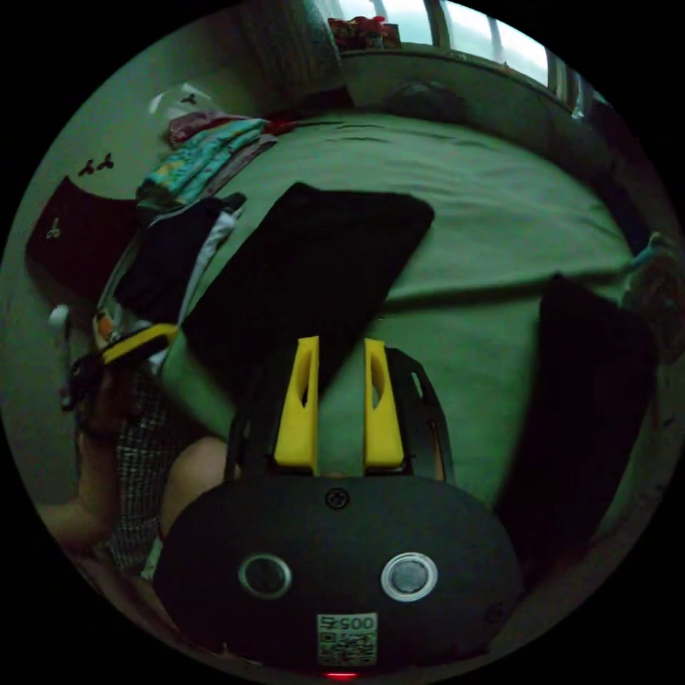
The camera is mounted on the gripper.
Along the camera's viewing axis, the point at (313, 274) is 301 millimeters out.
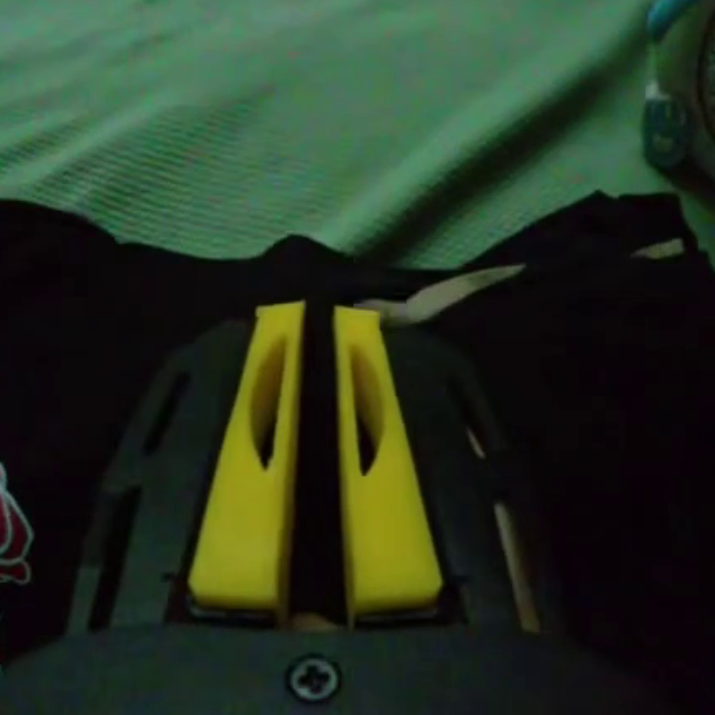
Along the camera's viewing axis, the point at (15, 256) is 297 millimeters out.
